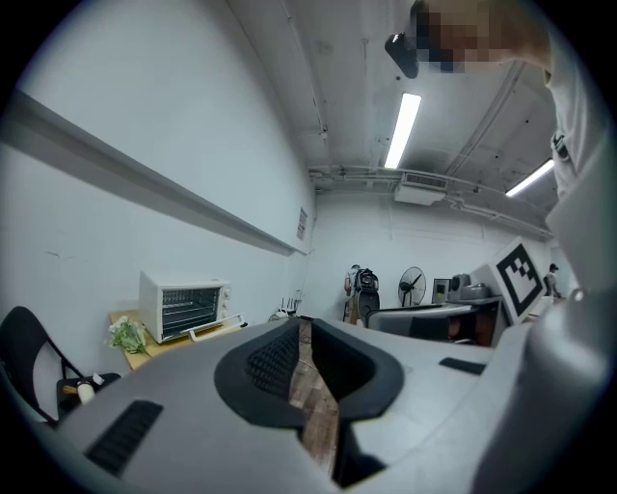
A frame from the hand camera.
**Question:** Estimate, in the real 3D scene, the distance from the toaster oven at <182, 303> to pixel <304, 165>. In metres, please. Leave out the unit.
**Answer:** 2.75

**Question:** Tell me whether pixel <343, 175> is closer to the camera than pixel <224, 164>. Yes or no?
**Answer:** no

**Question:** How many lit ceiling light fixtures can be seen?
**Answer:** Two lit ceiling light fixtures can be seen.

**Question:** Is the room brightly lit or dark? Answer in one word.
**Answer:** Bright

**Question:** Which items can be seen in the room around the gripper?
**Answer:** A white toaster oven, some flowers, a black chair, a standing fan, a black-and-white square marker and a person with a backpack are among the things in view.

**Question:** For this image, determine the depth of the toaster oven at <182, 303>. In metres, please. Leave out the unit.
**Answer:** 0.69

